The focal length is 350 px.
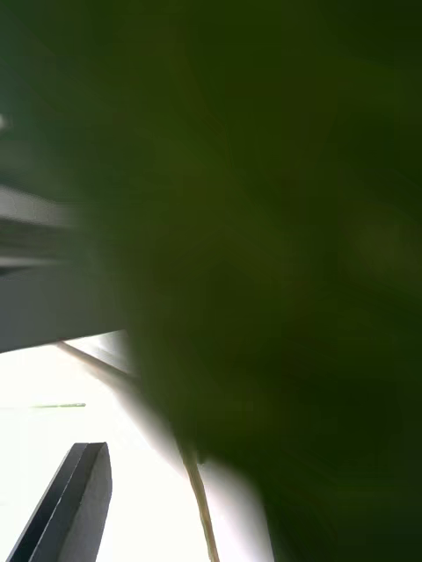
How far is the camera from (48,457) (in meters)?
0.396

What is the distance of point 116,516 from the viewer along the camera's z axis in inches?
14.85

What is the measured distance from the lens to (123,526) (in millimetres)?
371

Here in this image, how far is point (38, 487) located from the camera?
359 mm

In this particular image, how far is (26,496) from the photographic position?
0.346m

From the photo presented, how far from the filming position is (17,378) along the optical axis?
0.475 metres

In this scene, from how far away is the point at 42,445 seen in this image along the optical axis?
1.334ft
